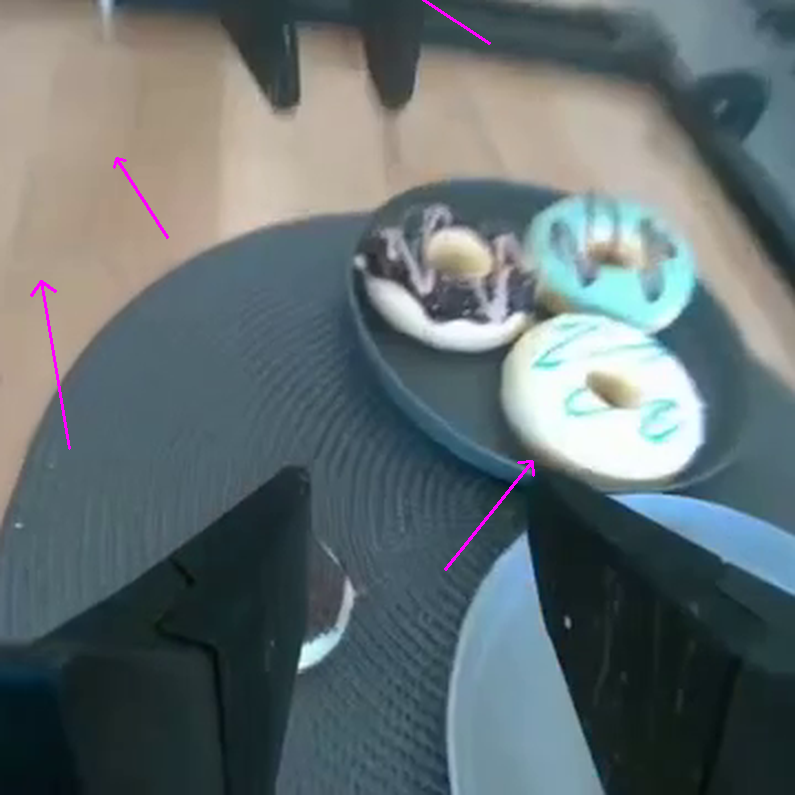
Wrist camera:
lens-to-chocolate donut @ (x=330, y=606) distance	23 centimeters.
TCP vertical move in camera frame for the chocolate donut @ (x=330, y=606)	Down.
